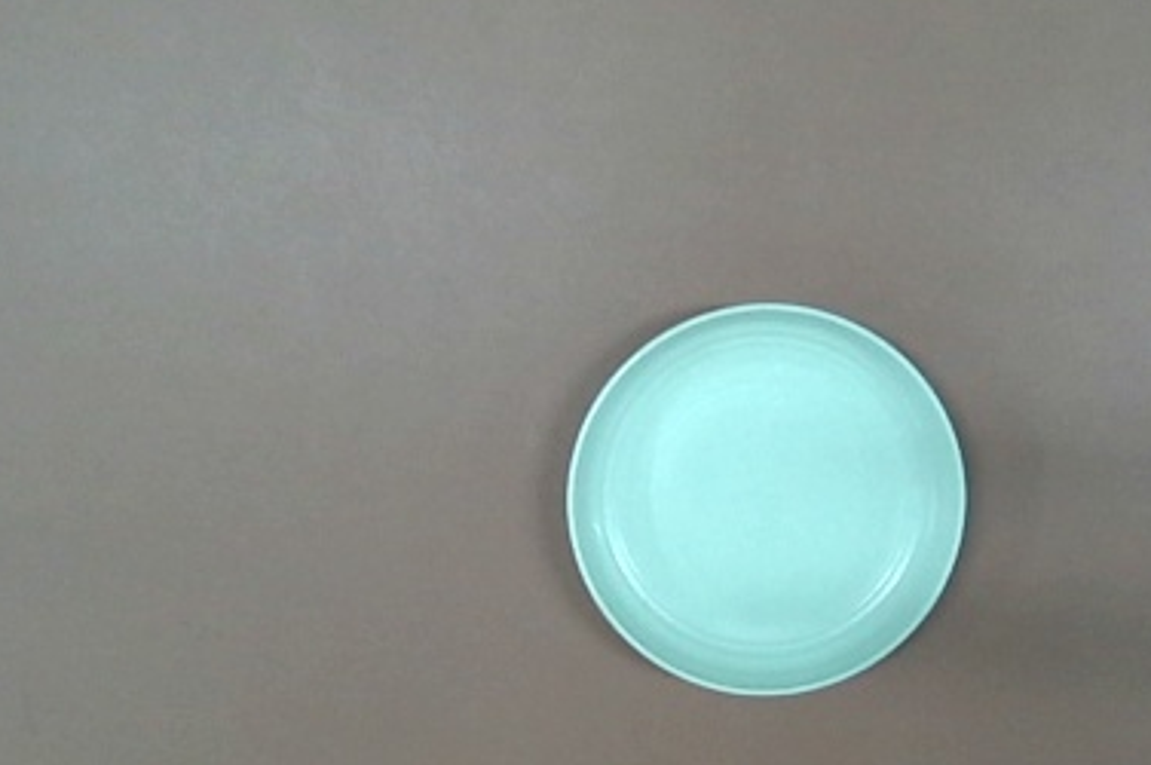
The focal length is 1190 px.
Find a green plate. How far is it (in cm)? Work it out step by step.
Position in the image: (769, 500)
Edge pixels: (626, 641), (907, 359)
Span in pixels = sqrt((907 - 626)**2 + (641 - 359)**2) = 398 px
Physical span ~ 20.2 cm
Distance from the camera = focal length * physical span / span in pixels = 1190 * 20.2 / 398 = 60.4 cm
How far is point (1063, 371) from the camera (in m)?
0.616
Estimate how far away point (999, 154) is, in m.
0.598
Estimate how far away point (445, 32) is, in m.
0.581
